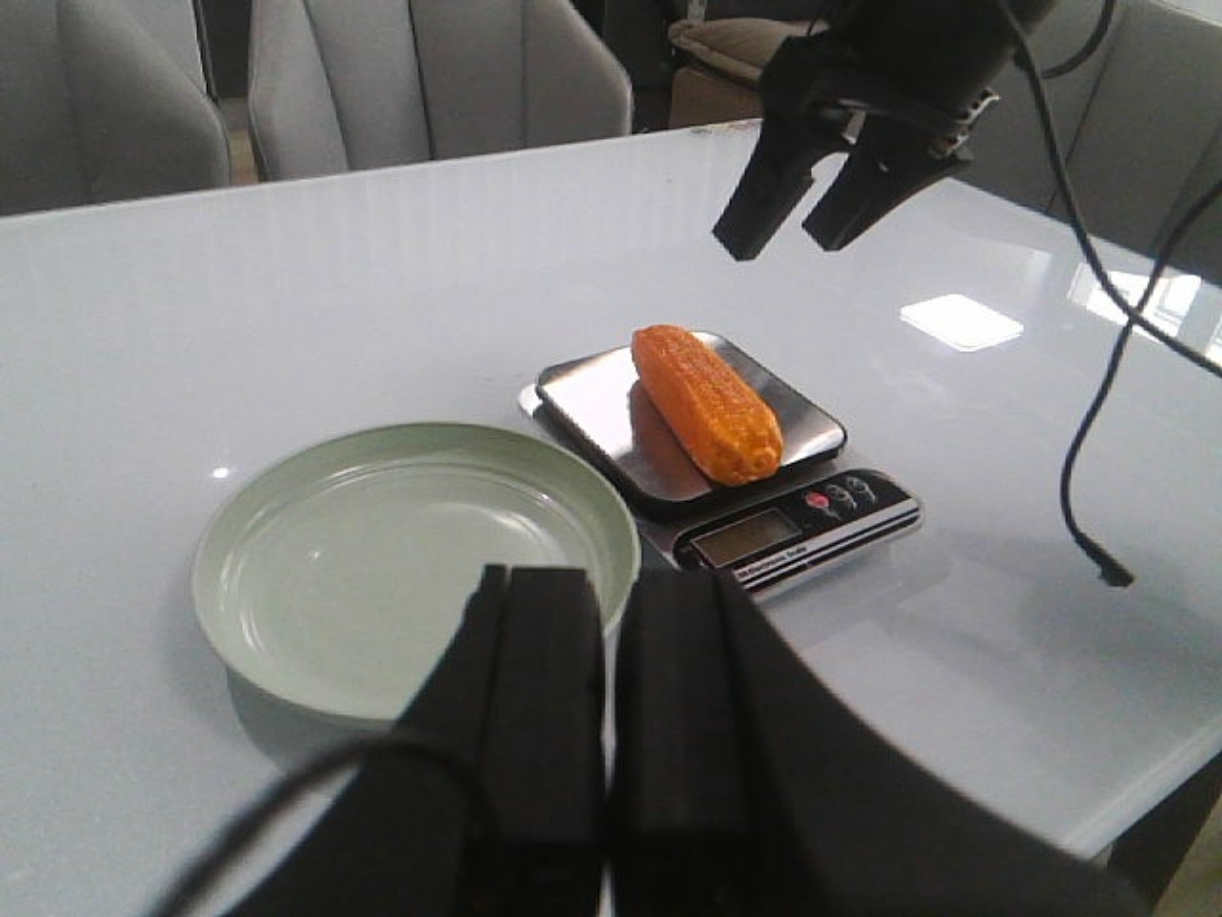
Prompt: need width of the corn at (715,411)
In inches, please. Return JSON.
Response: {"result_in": 1.8}

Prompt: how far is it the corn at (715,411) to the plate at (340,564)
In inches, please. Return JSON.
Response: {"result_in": 7.7}

